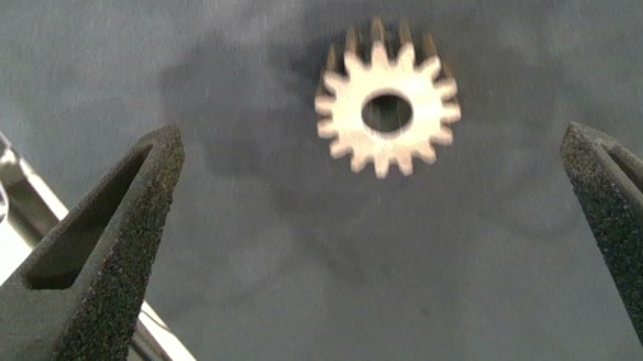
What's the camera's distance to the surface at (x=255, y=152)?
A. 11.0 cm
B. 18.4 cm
B
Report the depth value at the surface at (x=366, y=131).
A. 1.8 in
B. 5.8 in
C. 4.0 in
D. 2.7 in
B
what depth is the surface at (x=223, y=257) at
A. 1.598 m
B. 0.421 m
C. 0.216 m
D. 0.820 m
C
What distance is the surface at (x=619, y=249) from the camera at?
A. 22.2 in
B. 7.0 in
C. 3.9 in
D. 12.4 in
C
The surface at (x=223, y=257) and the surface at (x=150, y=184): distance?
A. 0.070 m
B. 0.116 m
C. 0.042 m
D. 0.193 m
B
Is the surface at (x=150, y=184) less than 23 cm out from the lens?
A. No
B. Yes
B
